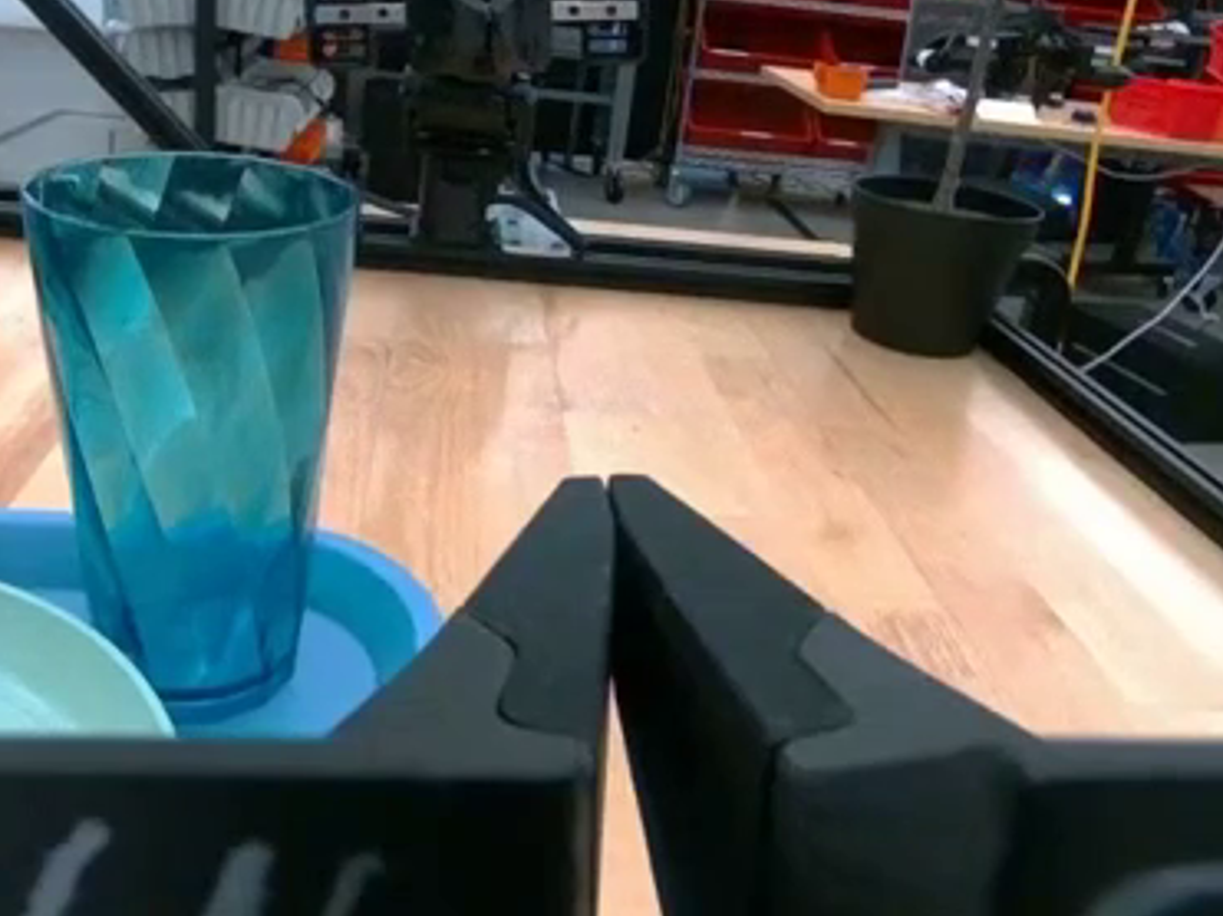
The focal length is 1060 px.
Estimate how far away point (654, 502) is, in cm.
9.7
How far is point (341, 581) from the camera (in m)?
0.371
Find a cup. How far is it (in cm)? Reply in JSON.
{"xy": [186, 242], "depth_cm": 25.5}
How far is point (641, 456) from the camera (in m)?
0.522
